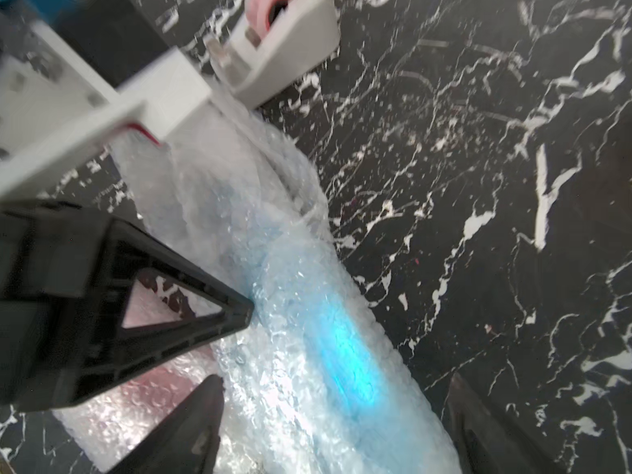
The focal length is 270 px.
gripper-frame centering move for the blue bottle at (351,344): right 0.7 centimeters; down 3.1 centimeters
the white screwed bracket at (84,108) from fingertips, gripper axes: left 10.0 centimeters; up 8.1 centimeters; forward 5.3 centimeters
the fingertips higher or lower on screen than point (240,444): higher
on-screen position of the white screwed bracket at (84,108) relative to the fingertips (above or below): above
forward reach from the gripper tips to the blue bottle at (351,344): 4.7 centimeters
